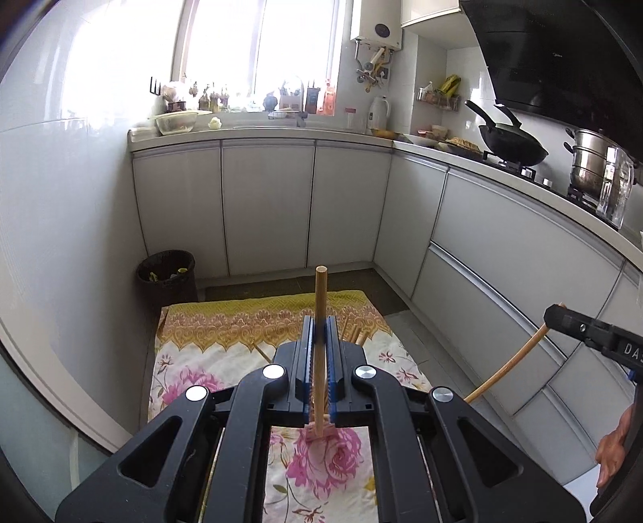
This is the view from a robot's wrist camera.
At what distance from the camera does point (506, 203) appear? about 59.9 centimeters
How far is point (399, 330) from point (207, 94)? about 169.2 centimeters
Between point (358, 372) and point (207, 94), what's closest to the camera? point (358, 372)
